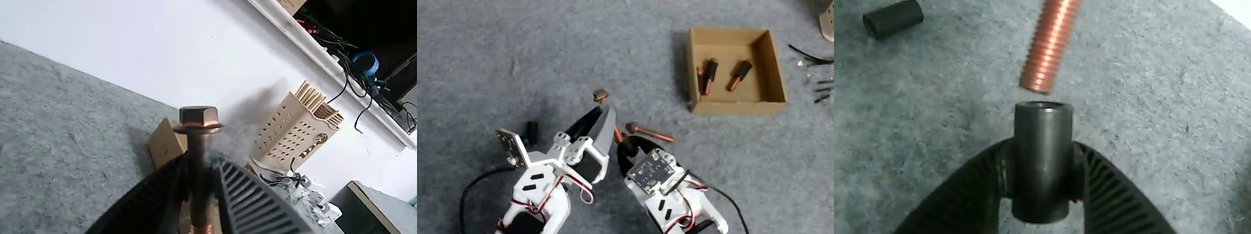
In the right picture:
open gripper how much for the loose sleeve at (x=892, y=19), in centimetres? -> 1.9
